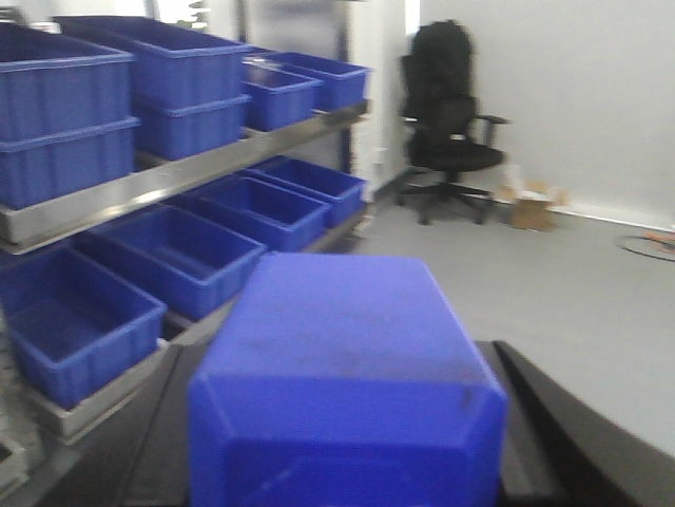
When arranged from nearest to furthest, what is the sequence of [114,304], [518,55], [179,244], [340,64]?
[114,304]
[179,244]
[340,64]
[518,55]

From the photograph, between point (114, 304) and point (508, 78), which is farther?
point (508, 78)

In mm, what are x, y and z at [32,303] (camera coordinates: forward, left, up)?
(1668, 972, -216)

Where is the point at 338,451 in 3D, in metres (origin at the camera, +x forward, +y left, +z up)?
(0.067, 0.000, -0.027)

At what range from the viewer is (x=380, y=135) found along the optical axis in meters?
3.33

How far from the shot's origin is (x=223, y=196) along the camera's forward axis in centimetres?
235.4

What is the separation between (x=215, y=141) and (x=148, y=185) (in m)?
0.29

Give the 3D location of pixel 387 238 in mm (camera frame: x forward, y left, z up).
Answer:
(2927, -277, -14)

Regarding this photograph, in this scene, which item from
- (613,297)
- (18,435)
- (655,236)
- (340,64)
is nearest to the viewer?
(18,435)

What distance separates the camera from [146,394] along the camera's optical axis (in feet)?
0.30

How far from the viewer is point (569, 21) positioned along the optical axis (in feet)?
9.80

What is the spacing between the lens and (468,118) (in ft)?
10.10

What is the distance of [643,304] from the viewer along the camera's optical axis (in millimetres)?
2230

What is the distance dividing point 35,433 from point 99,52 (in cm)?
99.9

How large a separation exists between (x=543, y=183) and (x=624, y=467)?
11.239 feet

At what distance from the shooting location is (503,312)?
2184 mm

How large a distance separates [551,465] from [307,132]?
2.14 m

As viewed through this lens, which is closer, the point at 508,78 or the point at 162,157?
the point at 162,157

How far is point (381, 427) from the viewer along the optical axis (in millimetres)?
68

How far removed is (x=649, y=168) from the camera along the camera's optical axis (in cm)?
299.4

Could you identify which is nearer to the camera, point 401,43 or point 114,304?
point 114,304

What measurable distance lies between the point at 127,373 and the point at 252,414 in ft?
5.00

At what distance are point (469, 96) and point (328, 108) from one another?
1184 mm
